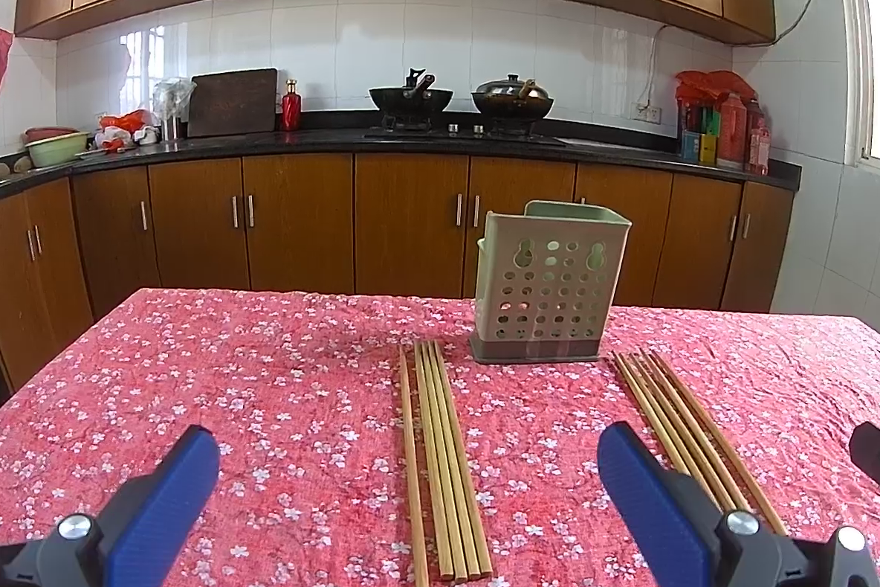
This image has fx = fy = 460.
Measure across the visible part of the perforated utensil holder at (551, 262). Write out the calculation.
Real size ≈ 15.6 cm
Edges: (544, 361), (556, 202)
Size in pixels = √((556 − 544)² + (361 − 202)²) = 159 px
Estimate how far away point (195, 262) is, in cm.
155.1
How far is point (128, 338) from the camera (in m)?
0.437
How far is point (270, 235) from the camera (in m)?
1.526
